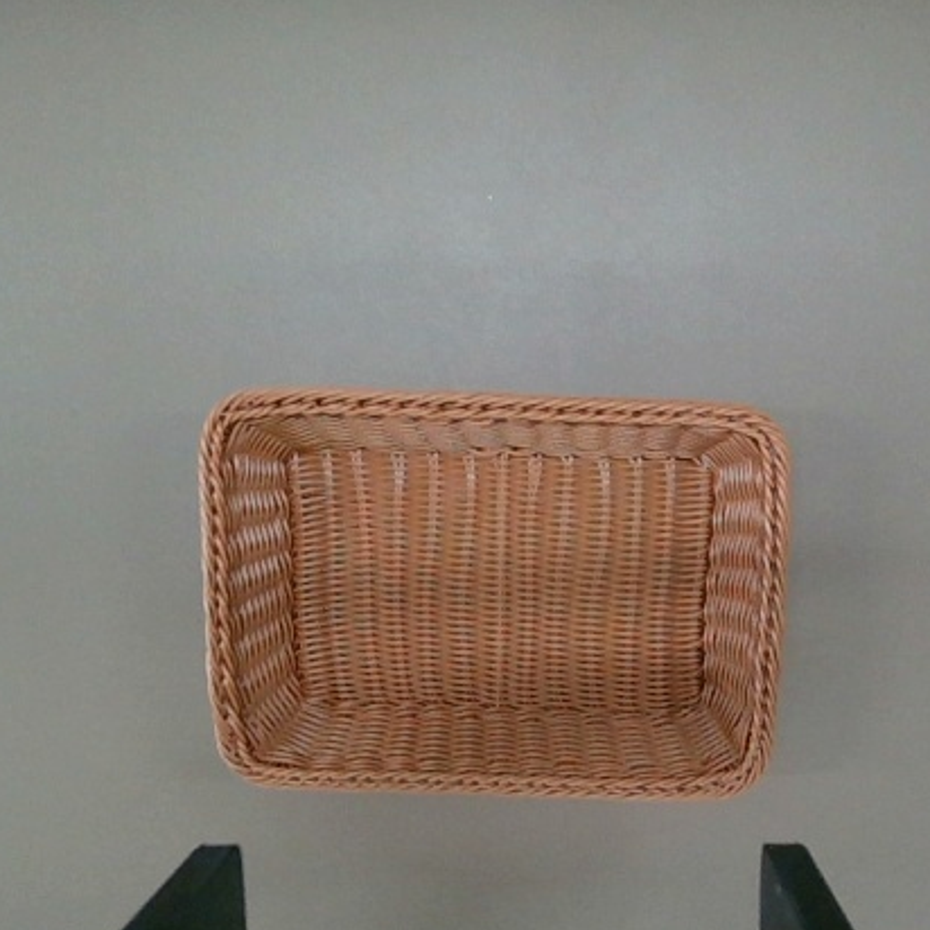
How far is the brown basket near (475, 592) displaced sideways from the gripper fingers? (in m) Around 0.046m to the left.
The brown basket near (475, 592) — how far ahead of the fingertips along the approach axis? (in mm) Around 412mm forward.
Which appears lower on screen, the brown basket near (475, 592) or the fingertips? In the image, the fingertips appear lower than the brown basket near (475, 592).
